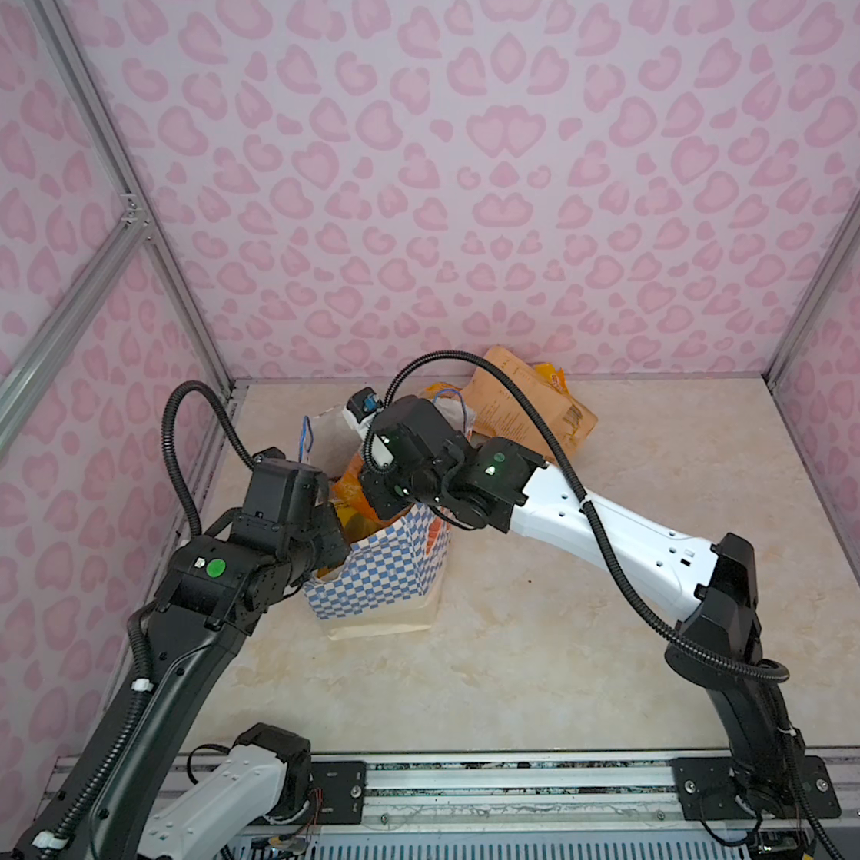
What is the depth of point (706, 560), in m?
0.50
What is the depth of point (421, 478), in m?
0.61
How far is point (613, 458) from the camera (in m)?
1.10
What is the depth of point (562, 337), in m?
1.19
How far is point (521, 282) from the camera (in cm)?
109.0
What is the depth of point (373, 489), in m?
0.67
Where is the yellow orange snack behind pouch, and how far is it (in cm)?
(546, 368), 118.4 cm
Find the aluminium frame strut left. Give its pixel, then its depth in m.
(94, 283), 0.805 m
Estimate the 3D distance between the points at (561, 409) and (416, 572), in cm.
44.0
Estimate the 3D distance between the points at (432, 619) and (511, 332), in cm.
58.6
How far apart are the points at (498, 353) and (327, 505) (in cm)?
56.8
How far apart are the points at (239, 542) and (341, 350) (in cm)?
72.6
